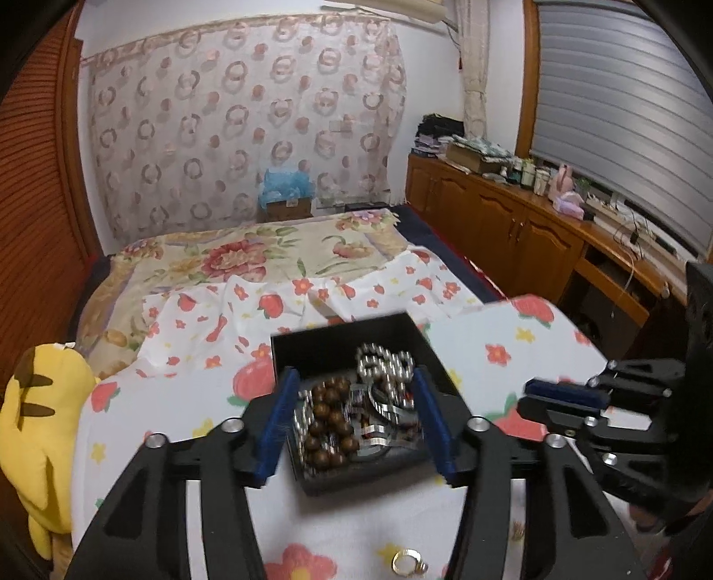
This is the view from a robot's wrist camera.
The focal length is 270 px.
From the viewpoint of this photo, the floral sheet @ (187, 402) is nine inches away.
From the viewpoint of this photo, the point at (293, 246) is forty-two inches away.
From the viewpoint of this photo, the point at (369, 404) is eight inches away.
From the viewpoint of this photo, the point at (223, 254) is forty inches away.
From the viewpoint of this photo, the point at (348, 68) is fifty-five inches away.
